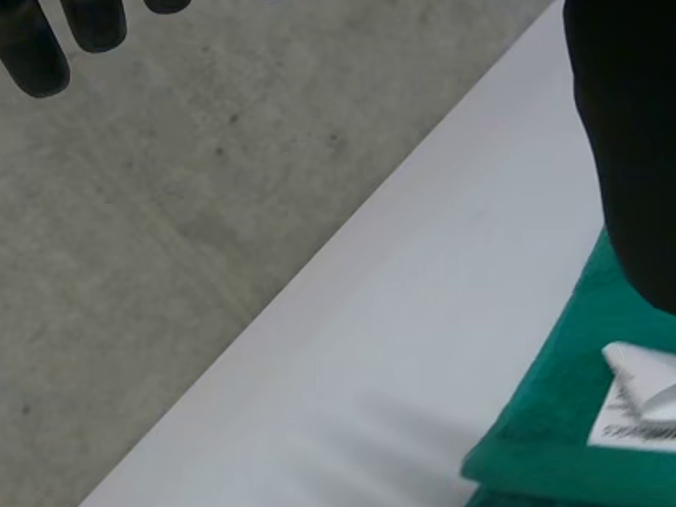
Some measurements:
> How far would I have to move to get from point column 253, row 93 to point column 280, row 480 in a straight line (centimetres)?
The distance is about 41.1 cm.
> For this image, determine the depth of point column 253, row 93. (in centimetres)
Its depth is about 67.4 cm.
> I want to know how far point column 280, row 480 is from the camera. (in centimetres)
It's roughly 42.1 cm from the lens.
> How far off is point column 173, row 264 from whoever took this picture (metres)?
0.642 m from the camera.
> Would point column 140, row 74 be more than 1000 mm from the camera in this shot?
No
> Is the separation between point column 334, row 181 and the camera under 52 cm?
No
